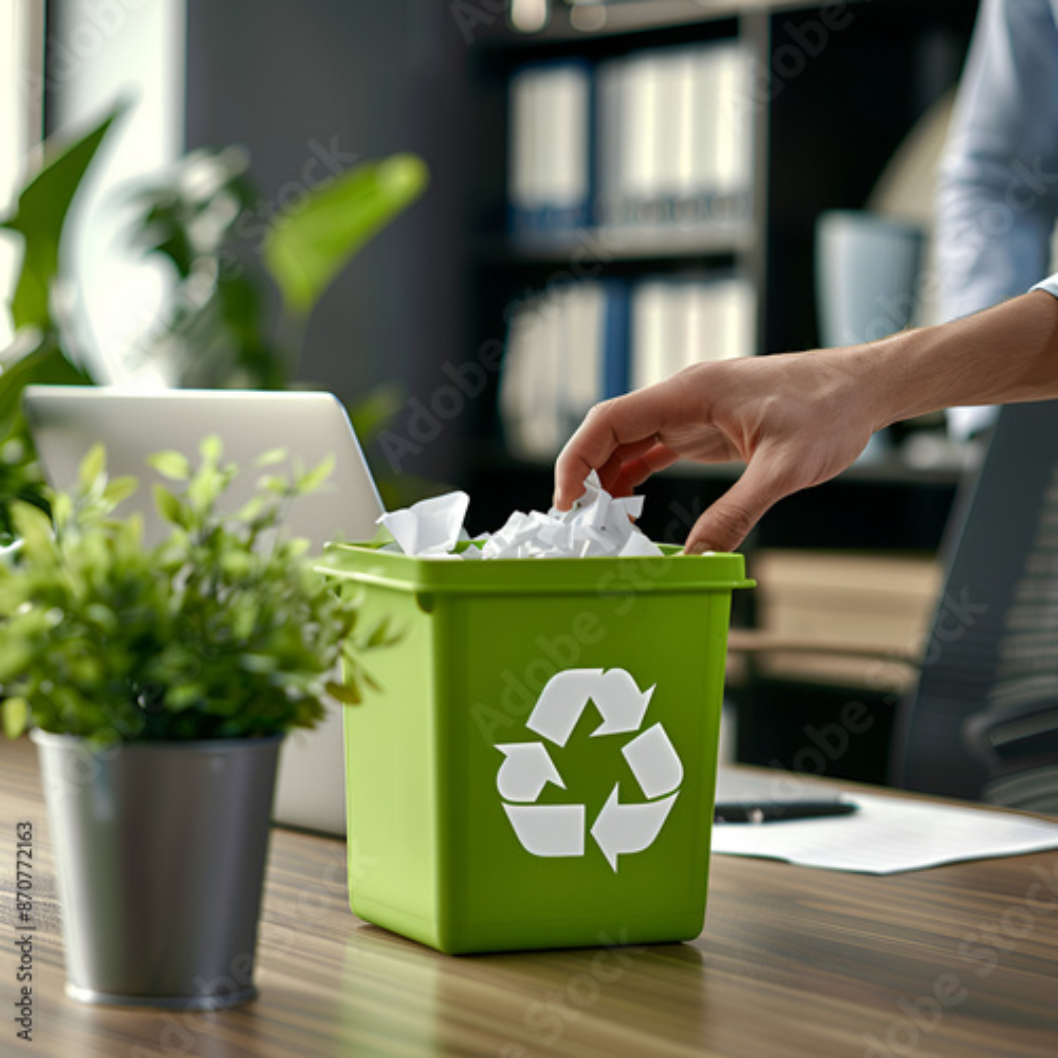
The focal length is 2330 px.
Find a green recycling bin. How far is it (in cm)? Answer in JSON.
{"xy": [538, 748], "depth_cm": 100.2}
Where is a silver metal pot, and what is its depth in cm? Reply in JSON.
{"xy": [159, 866], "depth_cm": 89.5}
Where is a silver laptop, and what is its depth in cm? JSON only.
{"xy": [244, 445], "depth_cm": 119.8}
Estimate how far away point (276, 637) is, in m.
0.878
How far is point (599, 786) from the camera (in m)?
1.011
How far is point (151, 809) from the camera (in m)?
0.892
